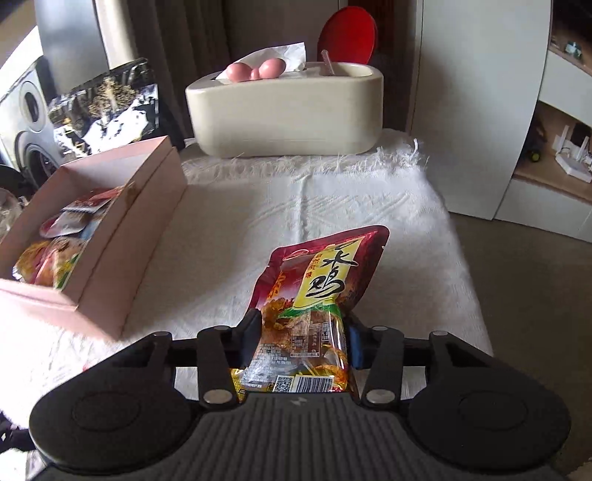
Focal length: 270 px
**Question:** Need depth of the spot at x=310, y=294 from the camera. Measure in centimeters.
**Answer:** 13.2

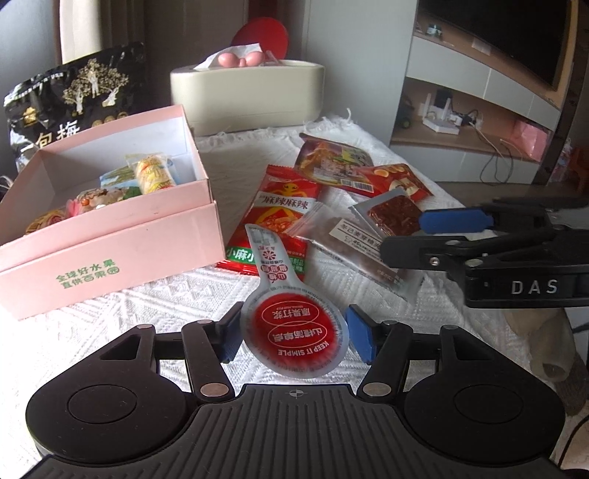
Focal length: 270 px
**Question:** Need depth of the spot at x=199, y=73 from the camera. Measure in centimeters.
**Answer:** 29.7

